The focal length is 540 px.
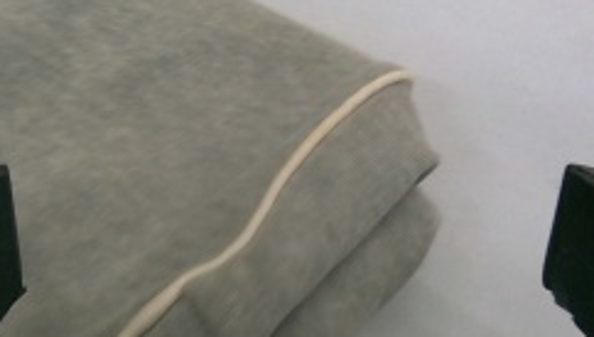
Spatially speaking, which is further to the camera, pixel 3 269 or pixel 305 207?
pixel 305 207

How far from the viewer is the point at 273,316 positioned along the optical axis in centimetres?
10.5

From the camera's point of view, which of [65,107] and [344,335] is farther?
[65,107]

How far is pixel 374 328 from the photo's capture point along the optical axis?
151mm

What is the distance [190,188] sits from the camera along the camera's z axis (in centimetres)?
13.2

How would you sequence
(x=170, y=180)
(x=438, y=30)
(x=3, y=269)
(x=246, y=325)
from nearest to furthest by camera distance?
1. (x=3, y=269)
2. (x=246, y=325)
3. (x=170, y=180)
4. (x=438, y=30)

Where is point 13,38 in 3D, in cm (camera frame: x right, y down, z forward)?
(-8.1, -3.7, 14.2)

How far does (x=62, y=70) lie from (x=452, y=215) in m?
0.121

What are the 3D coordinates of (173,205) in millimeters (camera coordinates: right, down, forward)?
(-31, 9, 131)

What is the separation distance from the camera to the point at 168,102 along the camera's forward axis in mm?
143

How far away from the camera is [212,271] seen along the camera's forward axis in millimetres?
103

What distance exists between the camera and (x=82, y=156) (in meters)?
0.137

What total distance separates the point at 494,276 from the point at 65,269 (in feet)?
0.378

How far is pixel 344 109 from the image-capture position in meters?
0.121

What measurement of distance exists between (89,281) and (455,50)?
0.132m

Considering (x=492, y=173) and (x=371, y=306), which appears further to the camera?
(x=492, y=173)

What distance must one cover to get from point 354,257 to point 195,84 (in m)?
0.063

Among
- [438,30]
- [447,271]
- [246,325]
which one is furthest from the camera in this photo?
[438,30]

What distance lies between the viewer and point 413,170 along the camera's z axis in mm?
120

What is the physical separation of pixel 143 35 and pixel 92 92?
0.022 meters

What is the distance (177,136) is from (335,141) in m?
0.045

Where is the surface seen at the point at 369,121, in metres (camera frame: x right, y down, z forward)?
(0.016, -0.010, 0.120)

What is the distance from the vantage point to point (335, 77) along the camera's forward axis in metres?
0.140
